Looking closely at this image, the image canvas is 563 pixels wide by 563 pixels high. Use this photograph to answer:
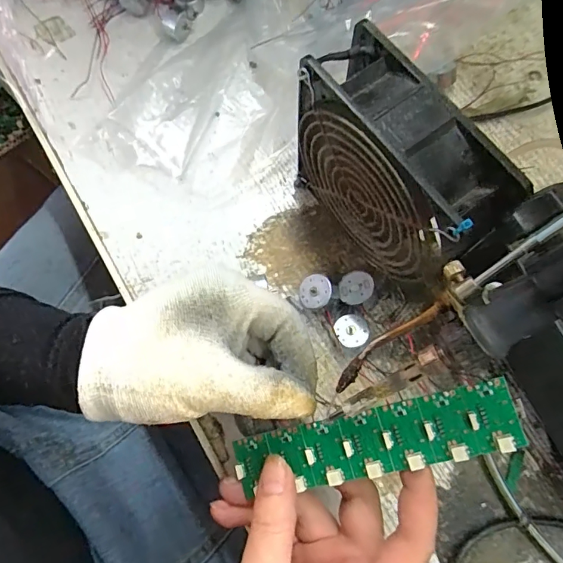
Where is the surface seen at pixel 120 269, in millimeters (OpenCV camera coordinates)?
(-114, -9, 309)

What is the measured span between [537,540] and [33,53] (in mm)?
493

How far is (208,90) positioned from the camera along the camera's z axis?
0.336 meters

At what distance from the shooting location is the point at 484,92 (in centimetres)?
33.9

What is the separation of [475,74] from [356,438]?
299mm

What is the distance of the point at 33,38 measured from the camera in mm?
357

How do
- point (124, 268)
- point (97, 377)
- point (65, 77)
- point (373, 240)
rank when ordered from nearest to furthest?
point (97, 377) → point (373, 240) → point (124, 268) → point (65, 77)

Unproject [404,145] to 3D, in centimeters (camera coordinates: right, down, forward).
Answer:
(5.5, -6.1, 19.8)

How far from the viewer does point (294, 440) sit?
224 millimetres

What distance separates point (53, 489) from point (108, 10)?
390 mm

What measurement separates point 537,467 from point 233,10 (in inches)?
15.92

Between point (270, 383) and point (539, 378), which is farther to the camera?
point (539, 378)

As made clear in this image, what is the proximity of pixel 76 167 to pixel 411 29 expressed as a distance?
0.256 metres

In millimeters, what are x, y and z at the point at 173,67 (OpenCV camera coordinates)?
(-81, -161, 329)

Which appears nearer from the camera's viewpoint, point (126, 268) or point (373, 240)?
point (373, 240)

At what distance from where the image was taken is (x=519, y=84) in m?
0.343

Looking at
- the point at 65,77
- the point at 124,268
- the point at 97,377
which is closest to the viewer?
the point at 97,377

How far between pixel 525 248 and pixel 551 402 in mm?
159

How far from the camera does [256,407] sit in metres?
0.202

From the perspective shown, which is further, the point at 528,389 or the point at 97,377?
the point at 528,389

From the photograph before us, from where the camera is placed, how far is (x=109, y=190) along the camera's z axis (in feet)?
1.062

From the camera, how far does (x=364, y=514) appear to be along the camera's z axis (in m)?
0.220

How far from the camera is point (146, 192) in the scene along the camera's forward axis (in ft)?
1.055
